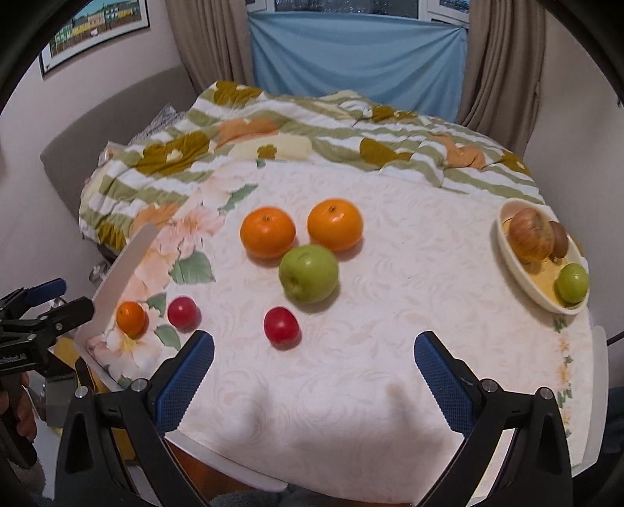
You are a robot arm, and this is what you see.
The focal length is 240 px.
What is the distance between the camera and the point at <165, 377>? Tell me briefly. Answer: 6.7 cm or so.
What is the distance between the camera and the point at <309, 453>? Tell me briefly. Answer: 14.7 cm or so.
What is the distance between the camera and the point at <204, 293>? Tell me briefly. Answer: 24.0 cm or so.
